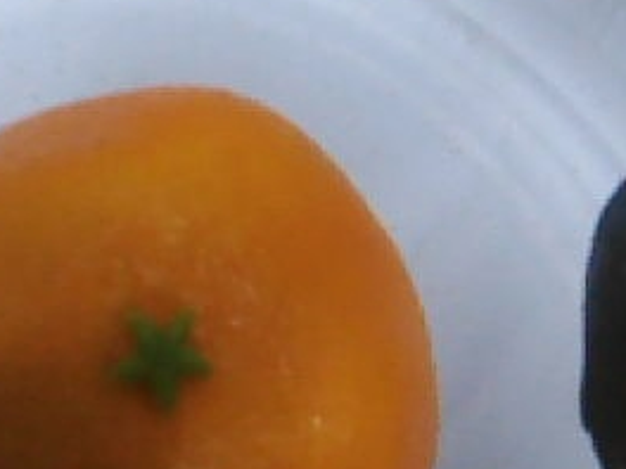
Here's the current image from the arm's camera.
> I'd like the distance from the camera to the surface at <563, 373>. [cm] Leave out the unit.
19.4
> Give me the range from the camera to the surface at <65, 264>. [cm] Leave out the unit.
12.5
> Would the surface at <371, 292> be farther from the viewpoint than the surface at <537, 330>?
No
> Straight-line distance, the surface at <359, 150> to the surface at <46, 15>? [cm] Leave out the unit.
5.8
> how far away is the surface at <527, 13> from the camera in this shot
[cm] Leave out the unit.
19.6
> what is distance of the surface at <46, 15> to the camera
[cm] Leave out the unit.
19.4
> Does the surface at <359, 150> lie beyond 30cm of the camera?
No
